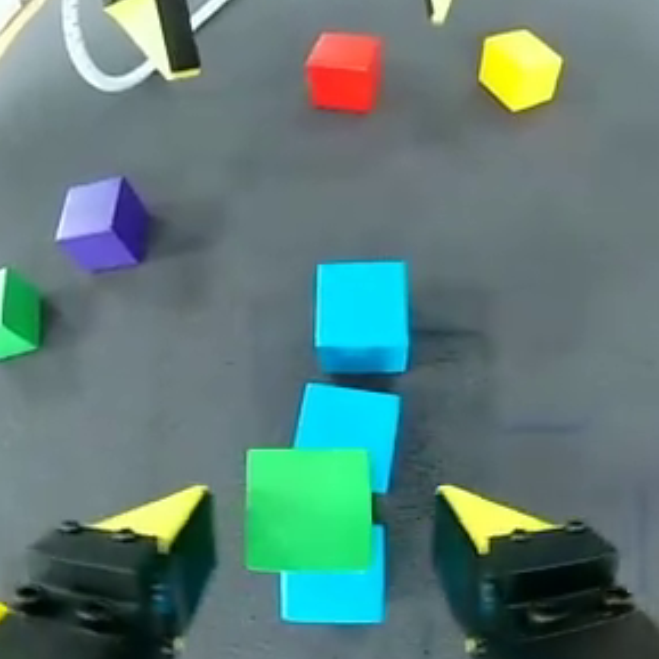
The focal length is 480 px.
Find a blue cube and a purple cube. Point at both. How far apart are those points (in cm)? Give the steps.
Blue cube: pixel (363, 331), depth ≈ 15.3 cm
Purple cube: pixel (106, 217), depth ≈ 18.2 cm
Gap in the image plane ≈ 11.5 cm
Depth gap = 18.2 − 15.3 = 2.9 cm
Distance = √(gap in the image plane² + depth gap²) = √(11.5² + 2.9²) = 11.9 cm
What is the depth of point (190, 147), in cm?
23.3
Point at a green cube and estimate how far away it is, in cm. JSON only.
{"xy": [308, 495], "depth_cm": 10.7}
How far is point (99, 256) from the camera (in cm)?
19.5
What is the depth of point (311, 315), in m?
0.19
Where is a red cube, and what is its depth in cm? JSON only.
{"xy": [343, 64], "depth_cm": 20.8}
